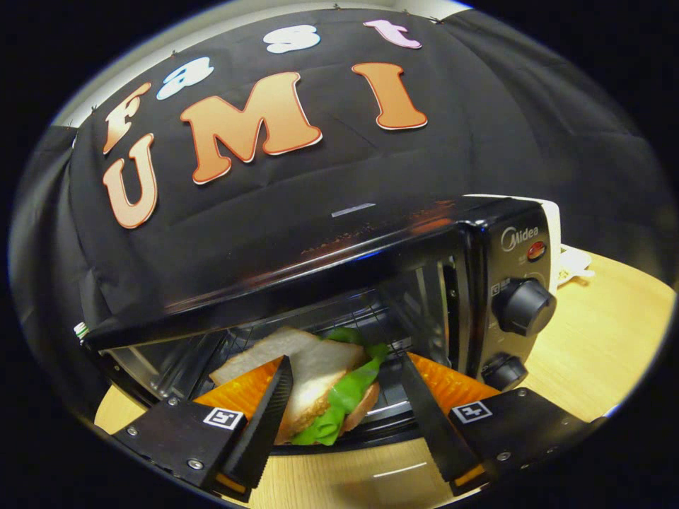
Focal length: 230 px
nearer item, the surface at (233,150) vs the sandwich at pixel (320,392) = sandwich at pixel (320,392)
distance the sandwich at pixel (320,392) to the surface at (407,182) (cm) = 52.3
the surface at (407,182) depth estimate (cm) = 51.6
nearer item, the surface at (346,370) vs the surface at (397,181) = surface at (346,370)
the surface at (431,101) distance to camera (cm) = 46.5
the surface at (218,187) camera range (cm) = 48.4
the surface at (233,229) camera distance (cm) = 51.3
